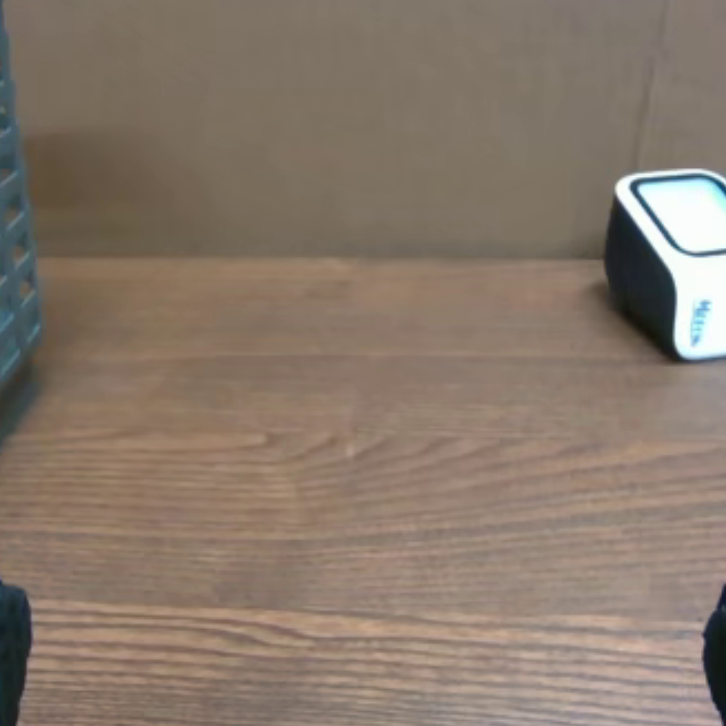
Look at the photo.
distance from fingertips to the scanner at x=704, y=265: 42.1 centimetres
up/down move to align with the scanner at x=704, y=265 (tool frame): down by 7.3 centimetres
